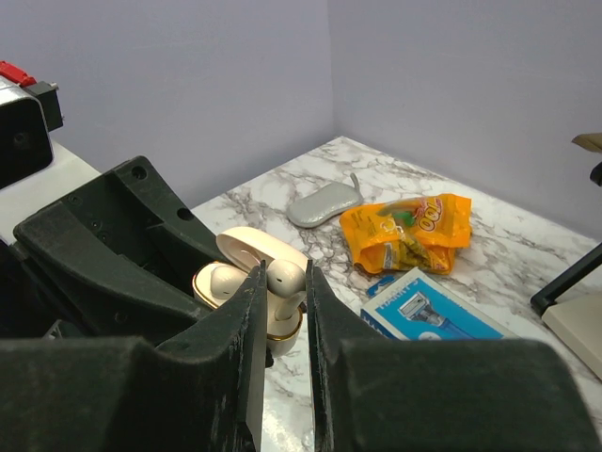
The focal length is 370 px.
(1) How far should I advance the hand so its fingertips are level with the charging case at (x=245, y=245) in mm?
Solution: 18 millimetres
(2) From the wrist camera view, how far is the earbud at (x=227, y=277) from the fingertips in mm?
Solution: 30 millimetres
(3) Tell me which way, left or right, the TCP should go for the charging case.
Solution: Left
